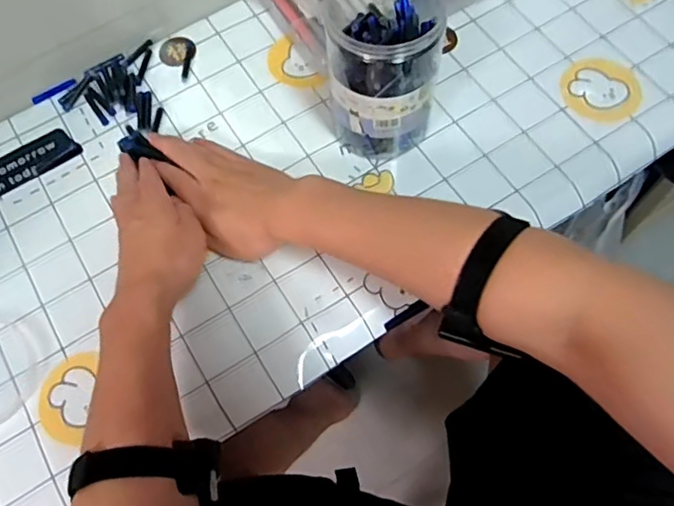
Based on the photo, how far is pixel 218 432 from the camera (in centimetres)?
47.4

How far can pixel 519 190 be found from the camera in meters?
0.555

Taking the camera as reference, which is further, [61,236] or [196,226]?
[61,236]

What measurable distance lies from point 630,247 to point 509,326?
1438 mm

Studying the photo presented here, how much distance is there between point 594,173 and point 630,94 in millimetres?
106

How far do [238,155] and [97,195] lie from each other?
14.8 cm

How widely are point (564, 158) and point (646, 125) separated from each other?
96 millimetres

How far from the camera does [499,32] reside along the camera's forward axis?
63.7 centimetres

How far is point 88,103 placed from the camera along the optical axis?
24.23 inches

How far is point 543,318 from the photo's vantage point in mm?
359

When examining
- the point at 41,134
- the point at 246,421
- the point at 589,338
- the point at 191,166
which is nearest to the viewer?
the point at 589,338

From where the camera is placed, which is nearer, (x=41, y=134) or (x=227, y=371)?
(x=227, y=371)

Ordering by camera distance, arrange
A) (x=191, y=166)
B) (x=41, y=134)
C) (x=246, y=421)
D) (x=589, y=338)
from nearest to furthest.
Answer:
(x=589, y=338), (x=246, y=421), (x=191, y=166), (x=41, y=134)

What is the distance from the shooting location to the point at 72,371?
0.498 m

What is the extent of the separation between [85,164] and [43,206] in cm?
6.0

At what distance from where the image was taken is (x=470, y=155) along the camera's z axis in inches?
22.61

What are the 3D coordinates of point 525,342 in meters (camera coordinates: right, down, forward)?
(0.126, 0.061, 0.379)

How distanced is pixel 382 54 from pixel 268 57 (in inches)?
8.61

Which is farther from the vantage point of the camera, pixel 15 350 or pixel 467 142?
pixel 467 142

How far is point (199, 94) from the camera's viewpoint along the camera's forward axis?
0.617 meters

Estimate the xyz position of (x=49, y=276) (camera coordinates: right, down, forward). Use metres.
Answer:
(-0.274, 0.023, 0.536)

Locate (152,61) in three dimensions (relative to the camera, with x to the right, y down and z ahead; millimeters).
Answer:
(-205, -211, 634)

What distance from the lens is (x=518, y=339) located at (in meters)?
0.381
